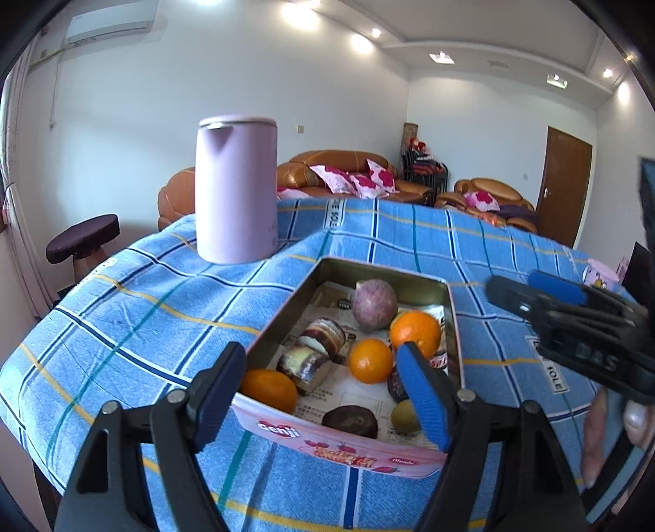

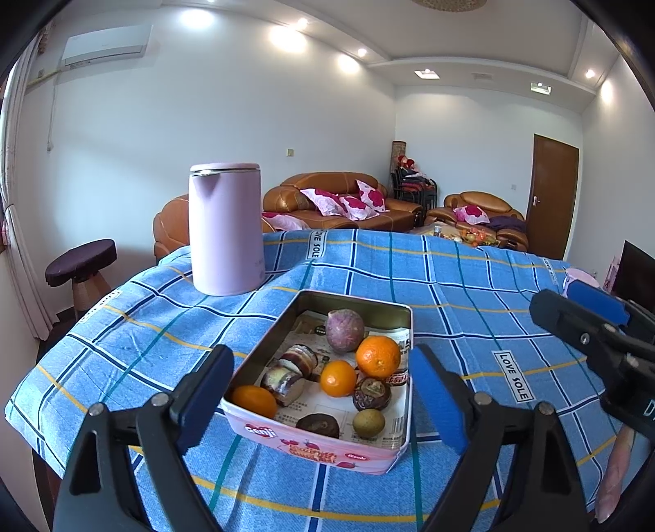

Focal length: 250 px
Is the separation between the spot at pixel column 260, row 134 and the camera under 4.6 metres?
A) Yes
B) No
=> A
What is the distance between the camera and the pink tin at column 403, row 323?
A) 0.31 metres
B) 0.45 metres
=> A
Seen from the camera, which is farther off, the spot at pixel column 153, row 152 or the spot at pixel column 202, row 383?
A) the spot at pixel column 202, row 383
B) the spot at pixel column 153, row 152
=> B
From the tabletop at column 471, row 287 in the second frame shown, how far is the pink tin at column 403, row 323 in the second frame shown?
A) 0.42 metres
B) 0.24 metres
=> B
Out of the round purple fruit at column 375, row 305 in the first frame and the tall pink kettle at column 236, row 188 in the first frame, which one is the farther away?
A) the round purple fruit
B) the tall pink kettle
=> B
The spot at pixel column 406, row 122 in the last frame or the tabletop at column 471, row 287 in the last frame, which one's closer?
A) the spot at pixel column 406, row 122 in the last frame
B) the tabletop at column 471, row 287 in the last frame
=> B
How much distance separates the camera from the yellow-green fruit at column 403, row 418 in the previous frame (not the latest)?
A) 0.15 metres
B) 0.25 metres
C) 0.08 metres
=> A
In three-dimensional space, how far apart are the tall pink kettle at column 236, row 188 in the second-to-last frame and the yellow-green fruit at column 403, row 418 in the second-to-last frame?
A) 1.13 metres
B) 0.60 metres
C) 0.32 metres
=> C
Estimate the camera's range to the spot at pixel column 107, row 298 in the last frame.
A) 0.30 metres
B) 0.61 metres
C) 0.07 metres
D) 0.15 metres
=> A
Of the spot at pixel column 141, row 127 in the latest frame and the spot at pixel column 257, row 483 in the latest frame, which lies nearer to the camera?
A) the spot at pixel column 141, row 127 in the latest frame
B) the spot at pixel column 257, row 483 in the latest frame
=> B
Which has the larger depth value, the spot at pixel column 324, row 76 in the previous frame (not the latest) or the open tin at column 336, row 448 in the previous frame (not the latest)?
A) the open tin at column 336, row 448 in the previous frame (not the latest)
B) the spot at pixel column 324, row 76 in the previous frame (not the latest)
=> B
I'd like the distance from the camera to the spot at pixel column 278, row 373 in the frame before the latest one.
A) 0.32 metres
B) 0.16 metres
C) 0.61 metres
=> B
